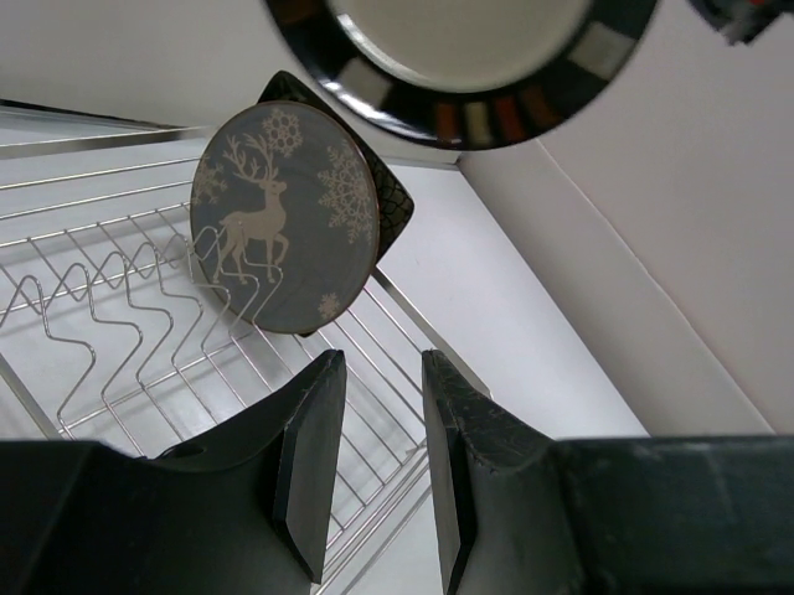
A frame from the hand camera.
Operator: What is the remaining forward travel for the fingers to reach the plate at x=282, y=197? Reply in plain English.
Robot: Only counting the approach direction, the plate at x=282, y=197 is forward of the fingertip plane by 27.8 cm.
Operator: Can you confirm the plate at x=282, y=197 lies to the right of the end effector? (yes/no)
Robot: no
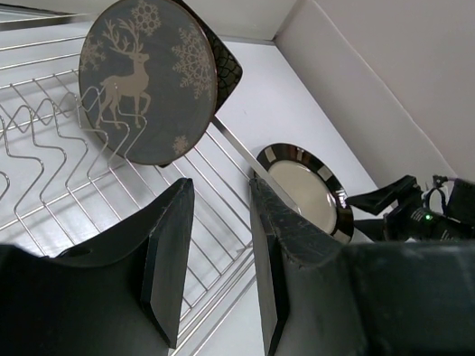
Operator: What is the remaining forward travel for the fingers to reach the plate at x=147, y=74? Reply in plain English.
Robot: Only counting the approach direction, the plate at x=147, y=74 is forward of the fingertip plane by 27.0 cm.
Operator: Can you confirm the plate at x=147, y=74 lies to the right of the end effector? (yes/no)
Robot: no
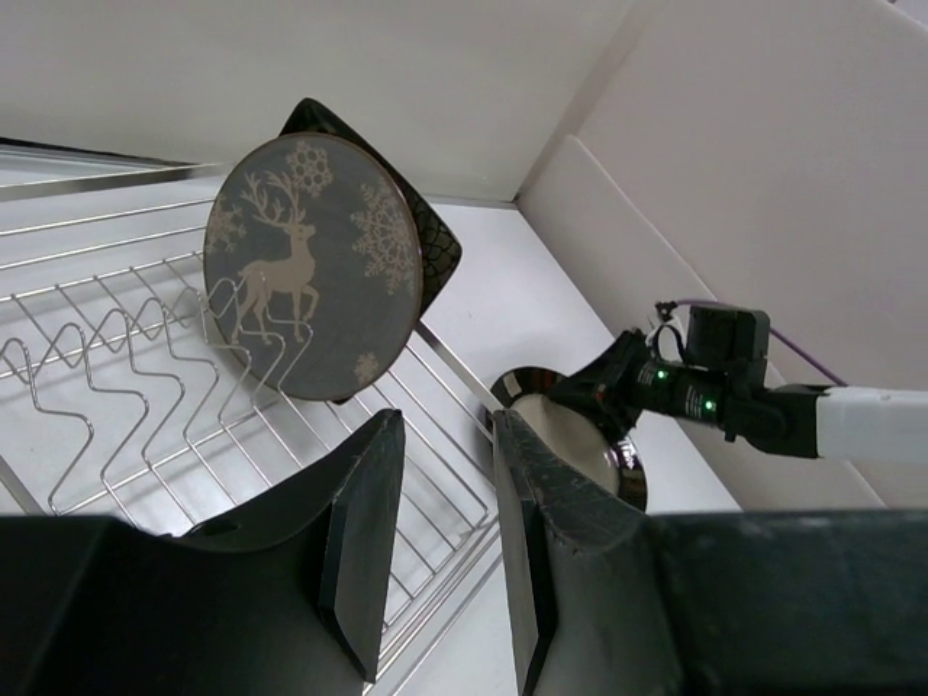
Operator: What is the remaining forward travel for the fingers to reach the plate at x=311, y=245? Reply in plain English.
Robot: Only counting the approach direction, the plate at x=311, y=245 is forward of the fingertip plane by 27.4 cm.
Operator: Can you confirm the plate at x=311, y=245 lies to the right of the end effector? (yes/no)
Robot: no
